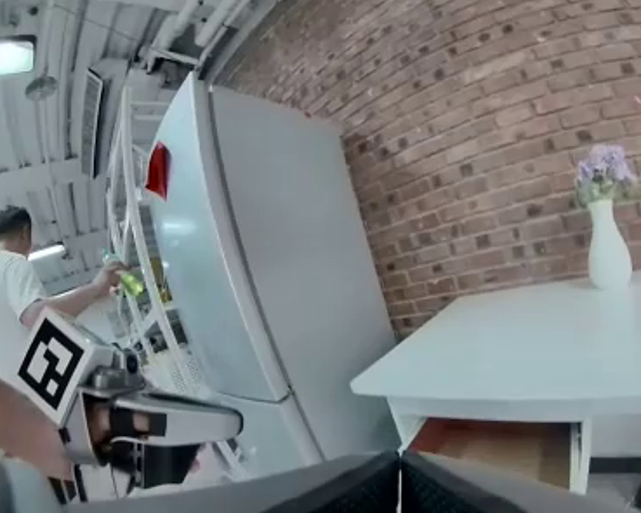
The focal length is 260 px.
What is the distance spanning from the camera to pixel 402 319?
99.1 centimetres

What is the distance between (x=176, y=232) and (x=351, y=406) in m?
0.723

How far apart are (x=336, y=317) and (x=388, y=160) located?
601 mm

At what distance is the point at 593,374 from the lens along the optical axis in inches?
6.38

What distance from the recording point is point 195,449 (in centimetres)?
18.6

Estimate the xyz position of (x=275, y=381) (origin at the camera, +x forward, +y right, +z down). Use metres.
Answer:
(0.579, -0.116, 0.280)

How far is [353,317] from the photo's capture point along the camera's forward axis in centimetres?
82.8

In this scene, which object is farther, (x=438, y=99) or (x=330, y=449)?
(x=438, y=99)

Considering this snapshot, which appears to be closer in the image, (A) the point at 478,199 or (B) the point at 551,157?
(B) the point at 551,157

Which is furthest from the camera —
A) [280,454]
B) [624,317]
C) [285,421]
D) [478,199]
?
[478,199]

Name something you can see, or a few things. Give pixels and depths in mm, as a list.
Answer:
- drawer (499, 451): 294 mm

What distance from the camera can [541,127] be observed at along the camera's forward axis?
579 millimetres

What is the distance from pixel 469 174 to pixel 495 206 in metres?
0.132

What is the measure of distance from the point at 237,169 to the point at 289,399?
1.865 feet

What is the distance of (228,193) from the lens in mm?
651

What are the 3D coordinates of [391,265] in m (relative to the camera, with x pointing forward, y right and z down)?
(1.001, 0.270, 0.028)

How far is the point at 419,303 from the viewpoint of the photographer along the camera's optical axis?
0.928m

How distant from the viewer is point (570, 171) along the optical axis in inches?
20.84
